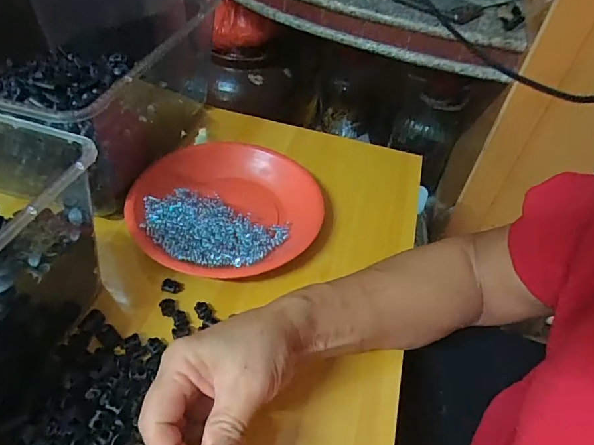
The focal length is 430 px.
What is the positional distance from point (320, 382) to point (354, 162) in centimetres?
32.1

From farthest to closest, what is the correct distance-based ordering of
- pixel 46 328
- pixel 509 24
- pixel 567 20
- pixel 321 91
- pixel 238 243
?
pixel 321 91, pixel 509 24, pixel 567 20, pixel 238 243, pixel 46 328

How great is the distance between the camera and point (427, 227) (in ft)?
3.390

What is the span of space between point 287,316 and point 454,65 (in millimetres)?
576

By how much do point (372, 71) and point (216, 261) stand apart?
91.4cm

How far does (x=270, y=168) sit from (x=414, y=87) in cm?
88.0

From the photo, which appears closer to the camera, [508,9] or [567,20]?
[567,20]

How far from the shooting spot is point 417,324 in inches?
13.37

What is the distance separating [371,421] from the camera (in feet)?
1.067

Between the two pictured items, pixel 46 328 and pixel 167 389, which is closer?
pixel 167 389

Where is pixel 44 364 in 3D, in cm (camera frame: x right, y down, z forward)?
(-18.9, 10.6, 31.6)

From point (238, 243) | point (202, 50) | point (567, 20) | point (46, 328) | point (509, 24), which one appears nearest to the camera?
point (46, 328)

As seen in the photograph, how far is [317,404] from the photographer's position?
12.97 inches

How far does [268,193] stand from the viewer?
48.7cm

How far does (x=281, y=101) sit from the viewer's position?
1344 mm

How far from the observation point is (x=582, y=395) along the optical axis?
23.0cm

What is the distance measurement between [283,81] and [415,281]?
1.021 metres

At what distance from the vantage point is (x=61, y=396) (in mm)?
297

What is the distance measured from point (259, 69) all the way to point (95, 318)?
94.5cm

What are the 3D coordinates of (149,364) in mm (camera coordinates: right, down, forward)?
(-115, 111, 329)

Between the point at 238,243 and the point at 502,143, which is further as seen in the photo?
the point at 502,143

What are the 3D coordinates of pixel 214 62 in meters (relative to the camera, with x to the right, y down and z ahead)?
(-0.209, -0.403, 1.078)

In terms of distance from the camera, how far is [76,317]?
35.3 cm
